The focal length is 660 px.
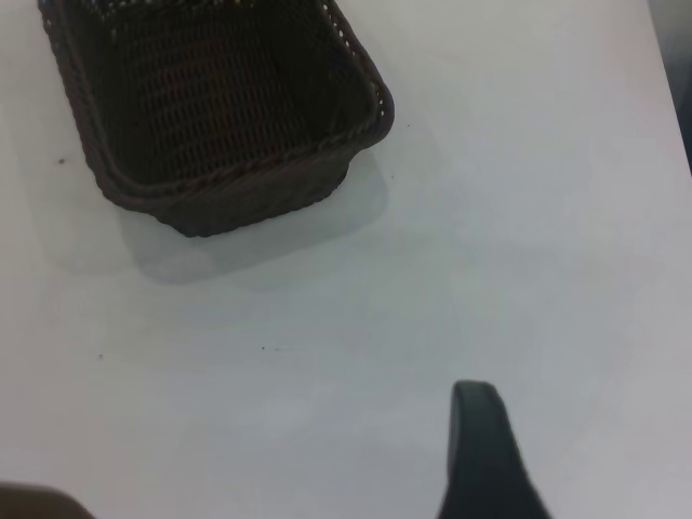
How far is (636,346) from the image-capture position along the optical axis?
0.473 meters

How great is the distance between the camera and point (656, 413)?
0.449 m

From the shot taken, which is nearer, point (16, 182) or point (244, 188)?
point (244, 188)

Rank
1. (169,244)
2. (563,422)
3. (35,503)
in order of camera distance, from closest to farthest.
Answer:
(35,503)
(563,422)
(169,244)

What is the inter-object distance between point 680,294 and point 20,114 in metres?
0.537

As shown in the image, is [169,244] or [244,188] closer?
[244,188]

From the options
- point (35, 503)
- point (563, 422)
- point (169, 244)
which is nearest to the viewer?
point (35, 503)

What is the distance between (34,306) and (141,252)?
0.261 feet

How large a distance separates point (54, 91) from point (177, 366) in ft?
0.895

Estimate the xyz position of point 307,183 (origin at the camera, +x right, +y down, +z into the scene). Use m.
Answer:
(-0.023, -0.058, 0.469)

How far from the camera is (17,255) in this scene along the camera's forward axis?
1.558 ft

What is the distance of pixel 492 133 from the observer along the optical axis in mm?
566

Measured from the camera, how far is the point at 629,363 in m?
0.466

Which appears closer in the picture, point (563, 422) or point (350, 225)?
point (563, 422)

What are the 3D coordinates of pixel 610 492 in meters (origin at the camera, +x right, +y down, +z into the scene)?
(0.171, 0.144, 0.421)

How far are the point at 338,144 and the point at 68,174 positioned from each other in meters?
0.227

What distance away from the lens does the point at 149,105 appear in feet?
1.796

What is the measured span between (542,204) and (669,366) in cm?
15.2

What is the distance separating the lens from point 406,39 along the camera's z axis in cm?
61.7

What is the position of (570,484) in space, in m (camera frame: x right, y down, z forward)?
(0.146, 0.140, 0.421)

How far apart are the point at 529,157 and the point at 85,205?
1.175 feet

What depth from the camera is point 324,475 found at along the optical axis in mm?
413

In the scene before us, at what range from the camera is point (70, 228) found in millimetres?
489
